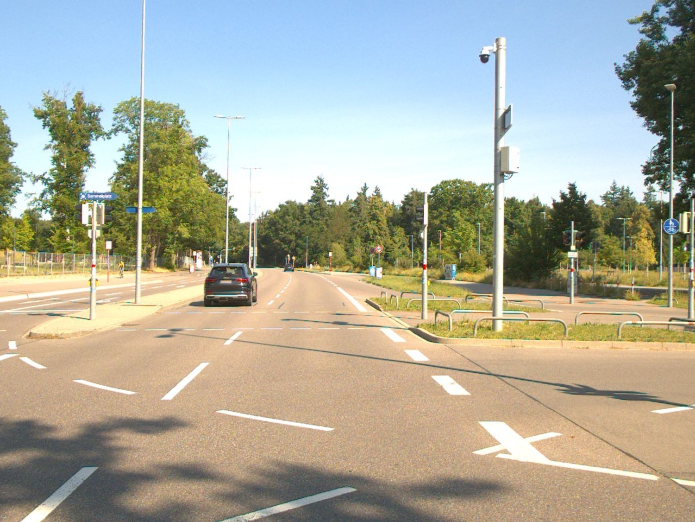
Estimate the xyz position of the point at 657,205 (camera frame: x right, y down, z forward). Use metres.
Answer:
(18.83, -3.23, 45.88)

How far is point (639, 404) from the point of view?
834cm

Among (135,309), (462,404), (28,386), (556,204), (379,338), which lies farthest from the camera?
(556,204)

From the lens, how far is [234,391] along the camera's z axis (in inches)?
356

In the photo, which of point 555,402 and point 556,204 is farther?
point 556,204

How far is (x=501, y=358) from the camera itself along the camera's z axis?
12.2 m

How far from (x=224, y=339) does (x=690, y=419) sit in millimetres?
9868

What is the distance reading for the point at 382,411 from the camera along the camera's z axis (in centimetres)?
789

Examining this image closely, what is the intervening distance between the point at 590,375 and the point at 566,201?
39.6 metres

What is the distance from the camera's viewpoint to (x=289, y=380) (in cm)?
985

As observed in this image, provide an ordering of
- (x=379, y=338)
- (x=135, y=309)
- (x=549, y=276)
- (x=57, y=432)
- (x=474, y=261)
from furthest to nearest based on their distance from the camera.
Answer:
1. (x=474, y=261)
2. (x=549, y=276)
3. (x=135, y=309)
4. (x=379, y=338)
5. (x=57, y=432)

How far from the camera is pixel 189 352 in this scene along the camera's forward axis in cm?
1292

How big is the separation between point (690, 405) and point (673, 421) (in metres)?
1.11

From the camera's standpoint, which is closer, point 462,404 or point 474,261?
point 462,404

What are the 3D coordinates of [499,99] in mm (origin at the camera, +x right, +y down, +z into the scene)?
(3277, -3312, 16199)

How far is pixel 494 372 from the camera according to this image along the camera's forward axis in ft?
34.6

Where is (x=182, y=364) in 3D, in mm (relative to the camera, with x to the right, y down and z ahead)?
(-2509, 1493, 11279)

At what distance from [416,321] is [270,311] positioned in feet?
20.6

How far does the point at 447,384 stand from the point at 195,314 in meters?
15.1

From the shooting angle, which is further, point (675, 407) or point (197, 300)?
point (197, 300)

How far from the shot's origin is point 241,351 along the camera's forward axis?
1303 centimetres

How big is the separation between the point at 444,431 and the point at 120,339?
404 inches

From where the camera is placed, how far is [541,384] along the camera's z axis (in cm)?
965
